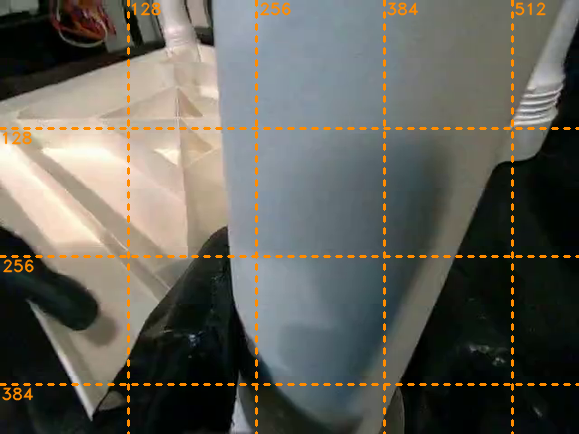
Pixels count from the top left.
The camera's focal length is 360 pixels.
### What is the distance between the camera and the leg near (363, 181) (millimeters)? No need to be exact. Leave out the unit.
45

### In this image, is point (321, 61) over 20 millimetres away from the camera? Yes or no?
Yes.

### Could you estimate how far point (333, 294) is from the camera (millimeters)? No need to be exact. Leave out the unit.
56

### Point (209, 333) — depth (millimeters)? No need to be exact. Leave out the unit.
62

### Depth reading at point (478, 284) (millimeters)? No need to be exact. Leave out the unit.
223

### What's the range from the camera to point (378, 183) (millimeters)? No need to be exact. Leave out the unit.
45

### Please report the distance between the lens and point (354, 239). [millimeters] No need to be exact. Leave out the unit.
50

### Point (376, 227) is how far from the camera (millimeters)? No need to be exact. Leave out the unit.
49

